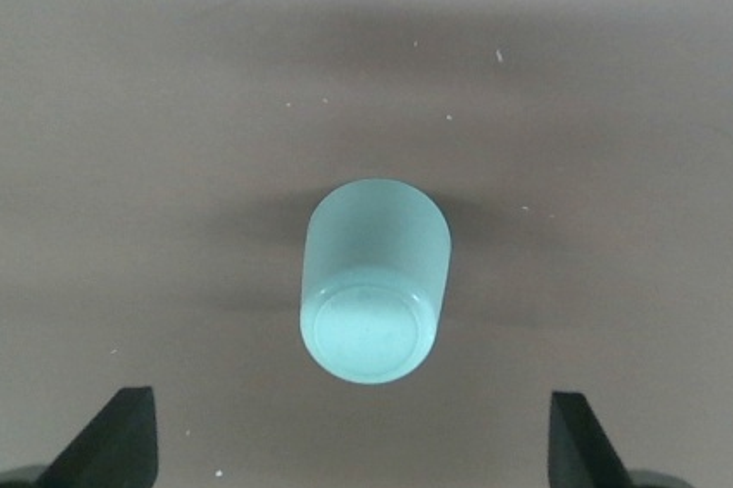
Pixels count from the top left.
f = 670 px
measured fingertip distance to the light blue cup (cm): 13.6
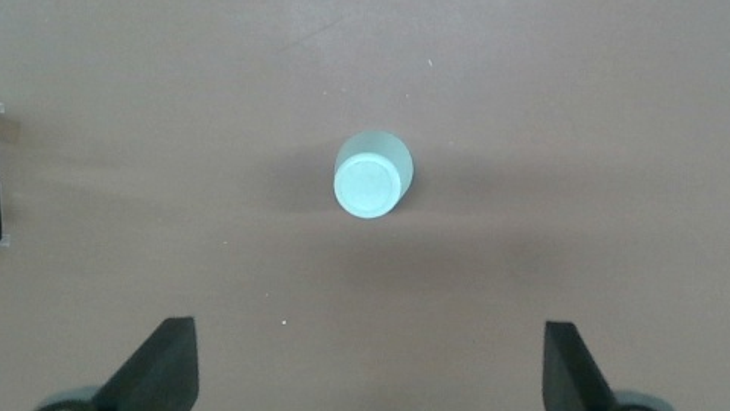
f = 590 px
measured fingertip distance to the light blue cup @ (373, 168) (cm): 33.0
